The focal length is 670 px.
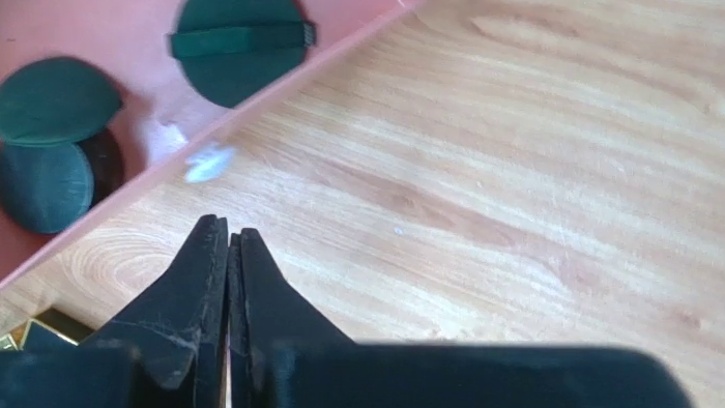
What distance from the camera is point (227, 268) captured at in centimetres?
11.4

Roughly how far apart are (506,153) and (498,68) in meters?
0.040

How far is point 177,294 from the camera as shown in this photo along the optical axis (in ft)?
0.324

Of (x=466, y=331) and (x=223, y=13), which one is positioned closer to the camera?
(x=223, y=13)

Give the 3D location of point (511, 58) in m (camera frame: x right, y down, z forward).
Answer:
(0.066, -0.067, 0.321)

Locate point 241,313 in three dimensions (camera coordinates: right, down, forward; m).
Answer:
(-0.017, 0.015, 0.094)

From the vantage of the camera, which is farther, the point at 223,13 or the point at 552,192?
the point at 552,192

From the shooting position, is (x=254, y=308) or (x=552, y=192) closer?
(x=254, y=308)

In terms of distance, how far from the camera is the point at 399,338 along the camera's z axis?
0.351m

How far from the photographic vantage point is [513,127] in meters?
0.327

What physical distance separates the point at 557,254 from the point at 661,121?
0.073m

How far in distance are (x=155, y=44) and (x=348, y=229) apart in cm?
13.3

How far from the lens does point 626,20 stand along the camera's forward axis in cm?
31.4

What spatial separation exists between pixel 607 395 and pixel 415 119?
0.298 metres

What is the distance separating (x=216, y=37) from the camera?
0.285 m

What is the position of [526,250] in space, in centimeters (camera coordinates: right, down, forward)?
(7.5, 2.1, 33.7)

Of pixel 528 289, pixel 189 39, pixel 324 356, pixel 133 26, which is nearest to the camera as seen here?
pixel 324 356

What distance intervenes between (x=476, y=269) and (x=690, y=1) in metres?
0.149

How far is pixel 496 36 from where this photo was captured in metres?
0.320

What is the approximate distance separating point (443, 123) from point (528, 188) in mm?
49

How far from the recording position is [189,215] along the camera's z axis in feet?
1.152

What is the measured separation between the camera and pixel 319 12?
305mm

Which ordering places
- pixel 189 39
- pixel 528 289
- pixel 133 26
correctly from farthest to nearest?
pixel 528 289 → pixel 133 26 → pixel 189 39
